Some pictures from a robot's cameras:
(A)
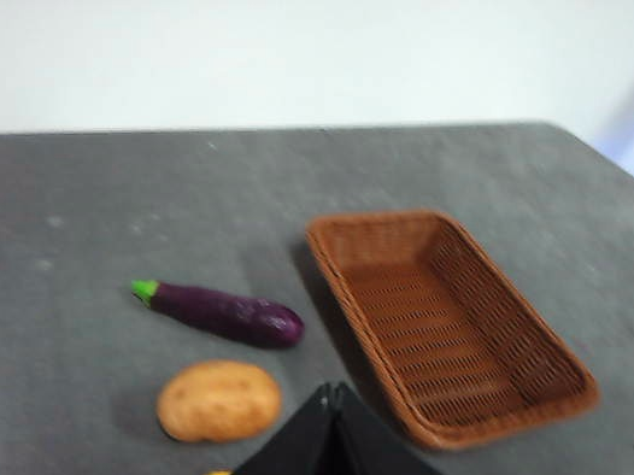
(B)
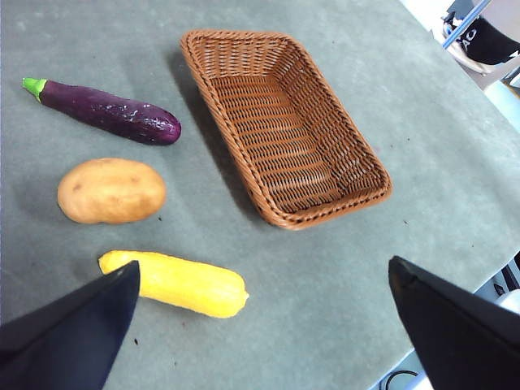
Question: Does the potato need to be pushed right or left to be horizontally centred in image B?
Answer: Right

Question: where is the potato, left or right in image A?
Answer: Left

